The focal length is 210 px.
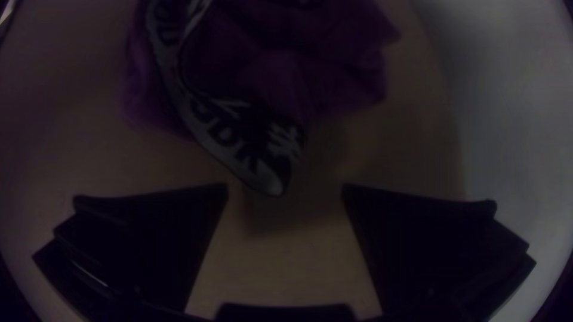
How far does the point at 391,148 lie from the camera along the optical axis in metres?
0.196

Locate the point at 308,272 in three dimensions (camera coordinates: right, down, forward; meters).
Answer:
(0.017, 0.109, 0.138)

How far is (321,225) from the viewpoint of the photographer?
0.490 feet

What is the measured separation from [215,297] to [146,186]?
9.2cm

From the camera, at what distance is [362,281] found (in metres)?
0.156

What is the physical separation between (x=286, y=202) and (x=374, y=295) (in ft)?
0.529

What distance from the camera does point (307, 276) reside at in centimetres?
13.6

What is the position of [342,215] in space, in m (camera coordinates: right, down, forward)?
(0.046, 0.066, 0.158)

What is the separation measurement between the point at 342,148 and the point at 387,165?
0.061m

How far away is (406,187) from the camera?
0.199 m

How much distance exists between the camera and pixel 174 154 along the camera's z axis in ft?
0.383

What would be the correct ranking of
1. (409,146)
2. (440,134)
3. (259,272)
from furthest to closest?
(440,134)
(409,146)
(259,272)

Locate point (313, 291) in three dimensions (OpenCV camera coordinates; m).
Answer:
(0.022, 0.130, 0.136)

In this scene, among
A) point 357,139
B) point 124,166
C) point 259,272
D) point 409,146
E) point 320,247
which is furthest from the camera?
point 409,146

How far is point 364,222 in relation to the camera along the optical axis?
8.2 centimetres

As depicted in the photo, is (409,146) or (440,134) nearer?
(409,146)

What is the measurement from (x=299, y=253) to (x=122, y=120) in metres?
0.160

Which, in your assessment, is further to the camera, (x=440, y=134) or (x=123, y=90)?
(x=440, y=134)

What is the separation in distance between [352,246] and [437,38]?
49.6 cm

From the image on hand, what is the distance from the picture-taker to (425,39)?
30.7cm

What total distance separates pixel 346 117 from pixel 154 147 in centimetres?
15.3

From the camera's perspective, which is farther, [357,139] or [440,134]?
[440,134]

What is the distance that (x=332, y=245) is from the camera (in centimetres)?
15.0
